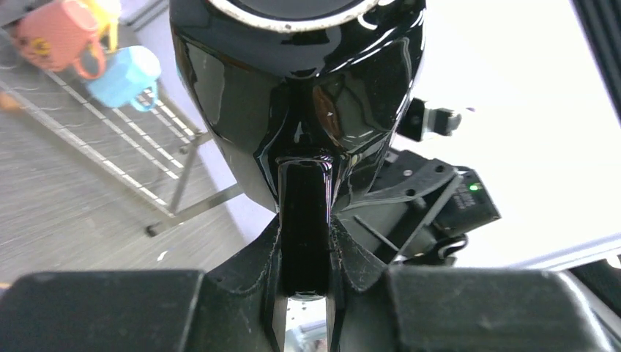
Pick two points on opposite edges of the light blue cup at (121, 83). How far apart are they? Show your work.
Actual span ~ 11.2 cm
Edge pixels: (119, 106), (127, 46)
Apparent span = sqrt((127 - 119)**2 + (106 - 46)**2) = 61 px
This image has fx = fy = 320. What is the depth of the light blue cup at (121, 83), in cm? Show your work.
Distance = focal length * actual span / apparent span = 320 * 11.2 / 61 = 58.8 cm
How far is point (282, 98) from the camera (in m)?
0.08
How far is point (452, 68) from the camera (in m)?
0.71
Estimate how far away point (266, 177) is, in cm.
10.3
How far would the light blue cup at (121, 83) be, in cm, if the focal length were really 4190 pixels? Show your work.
Distance = focal length * actual span / apparent span = 4190 * 11.2 / 61 = 769.3 cm
